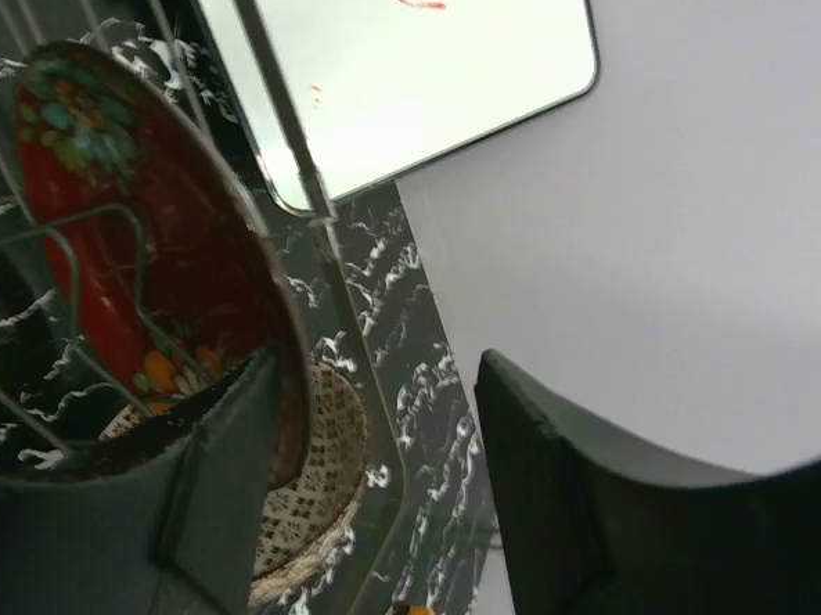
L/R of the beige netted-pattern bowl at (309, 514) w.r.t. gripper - Left
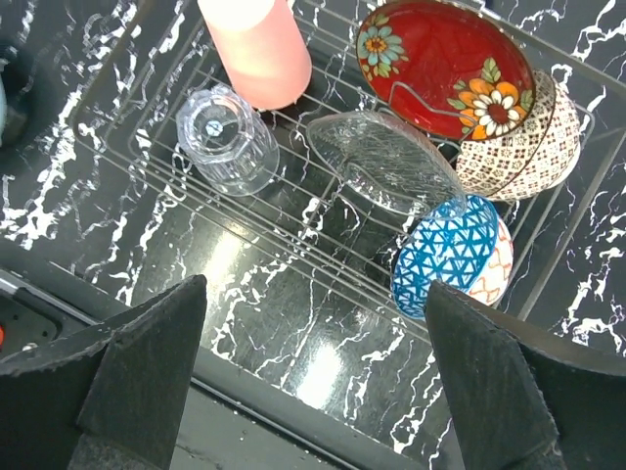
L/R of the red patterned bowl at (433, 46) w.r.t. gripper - Right
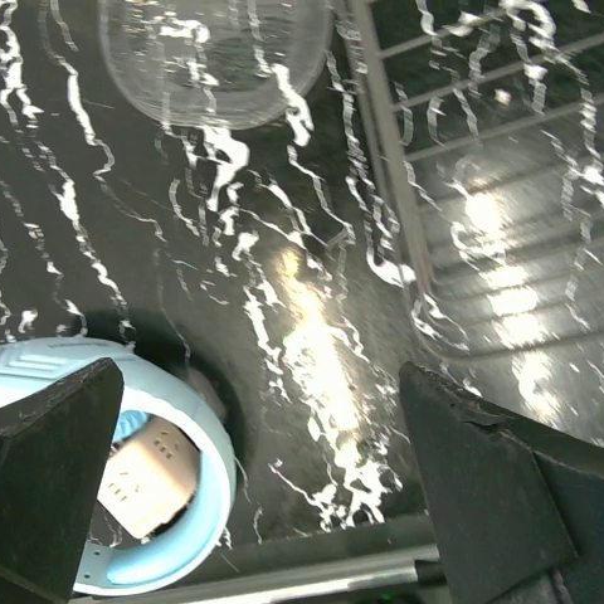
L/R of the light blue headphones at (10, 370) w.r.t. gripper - Left
